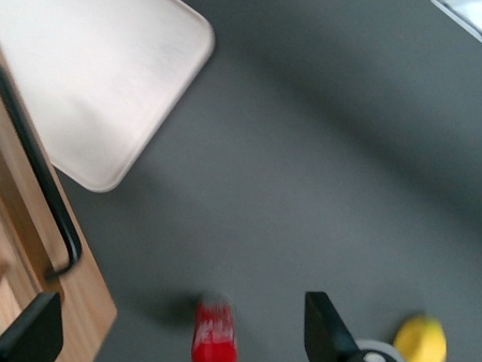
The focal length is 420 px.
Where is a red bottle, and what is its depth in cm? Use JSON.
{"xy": [215, 348], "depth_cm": 44.5}
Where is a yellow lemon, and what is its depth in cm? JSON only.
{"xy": [420, 339], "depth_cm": 52.8}
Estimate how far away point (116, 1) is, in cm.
53.3
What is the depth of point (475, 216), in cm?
54.9
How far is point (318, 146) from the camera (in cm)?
54.5
